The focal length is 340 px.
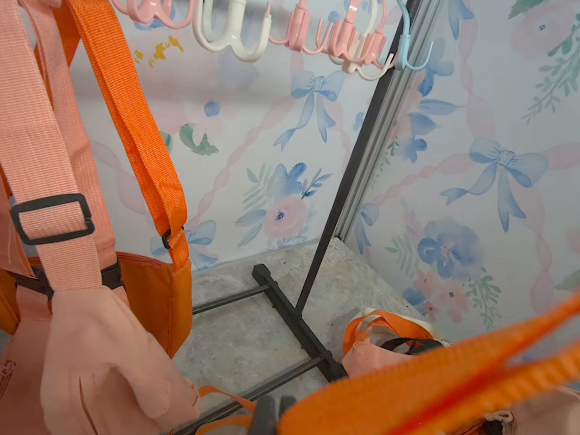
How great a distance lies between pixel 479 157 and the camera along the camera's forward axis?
28.76 inches

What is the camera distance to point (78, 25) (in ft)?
0.762

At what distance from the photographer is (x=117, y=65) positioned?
9.75 inches

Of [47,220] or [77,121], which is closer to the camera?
[47,220]

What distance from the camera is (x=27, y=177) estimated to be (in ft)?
0.686

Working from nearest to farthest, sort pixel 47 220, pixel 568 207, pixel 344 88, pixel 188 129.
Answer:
pixel 47 220 < pixel 188 129 < pixel 568 207 < pixel 344 88

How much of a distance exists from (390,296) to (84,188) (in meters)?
0.729

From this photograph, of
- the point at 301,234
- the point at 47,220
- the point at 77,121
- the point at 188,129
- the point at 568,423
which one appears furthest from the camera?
the point at 301,234

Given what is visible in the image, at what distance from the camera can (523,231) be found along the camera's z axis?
0.688m

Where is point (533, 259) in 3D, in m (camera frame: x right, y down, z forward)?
(0.481, 0.079, 0.682)

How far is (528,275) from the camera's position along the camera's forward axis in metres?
0.694

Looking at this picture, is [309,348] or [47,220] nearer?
[47,220]

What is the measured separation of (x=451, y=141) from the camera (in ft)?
2.531

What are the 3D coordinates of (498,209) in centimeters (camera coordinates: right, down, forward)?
(43.5, -1.5, 71.8)

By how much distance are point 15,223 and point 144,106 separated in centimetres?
12.4

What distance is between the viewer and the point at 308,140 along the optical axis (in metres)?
0.768

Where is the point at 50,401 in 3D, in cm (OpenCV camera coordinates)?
(-17.0, 12.2, 23.0)

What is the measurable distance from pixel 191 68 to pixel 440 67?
0.556 meters

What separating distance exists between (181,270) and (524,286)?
2.268ft

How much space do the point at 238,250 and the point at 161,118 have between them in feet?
1.185

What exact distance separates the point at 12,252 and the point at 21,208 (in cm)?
14.8

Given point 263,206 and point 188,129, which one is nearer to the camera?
point 188,129

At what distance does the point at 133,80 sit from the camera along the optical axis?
26.0cm
